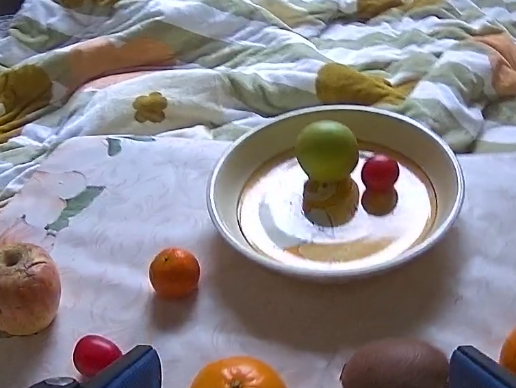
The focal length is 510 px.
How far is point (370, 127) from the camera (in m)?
0.447
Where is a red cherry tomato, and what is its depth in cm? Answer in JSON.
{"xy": [94, 353], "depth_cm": 30.5}
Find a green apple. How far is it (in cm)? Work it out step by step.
Location: (326, 149)
Endpoints: (295, 151), (358, 151)
Size in the image = 358 - 295 = 63 px
Real size ≈ 5.0 cm
Distance = focal length · real size / size in the image = 510 · 5.0 / 63 = 40.5 cm
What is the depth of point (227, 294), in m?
0.358
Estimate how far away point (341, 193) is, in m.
0.411
